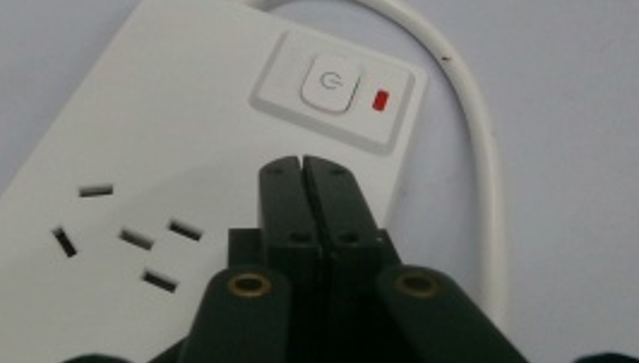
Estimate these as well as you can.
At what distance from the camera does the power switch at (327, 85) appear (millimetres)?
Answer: Its depth is about 138 millimetres.
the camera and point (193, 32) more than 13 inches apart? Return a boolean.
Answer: false
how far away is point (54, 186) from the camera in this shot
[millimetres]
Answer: Maybe 115 millimetres.
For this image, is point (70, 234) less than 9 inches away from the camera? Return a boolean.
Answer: true
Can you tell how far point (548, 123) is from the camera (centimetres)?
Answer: The camera is 18.0 centimetres from point (548, 123).
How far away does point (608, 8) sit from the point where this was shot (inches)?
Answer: Its depth is about 8.2 inches.
